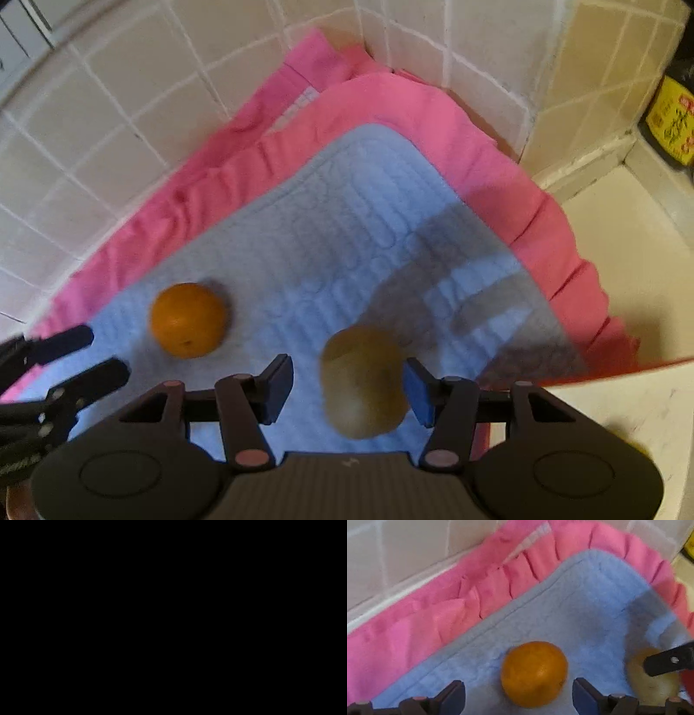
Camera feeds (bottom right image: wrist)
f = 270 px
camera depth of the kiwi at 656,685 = 9.3 inches.
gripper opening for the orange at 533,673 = 2.2 inches.
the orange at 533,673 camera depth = 7.9 inches.
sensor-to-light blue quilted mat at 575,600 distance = 12.8 inches.
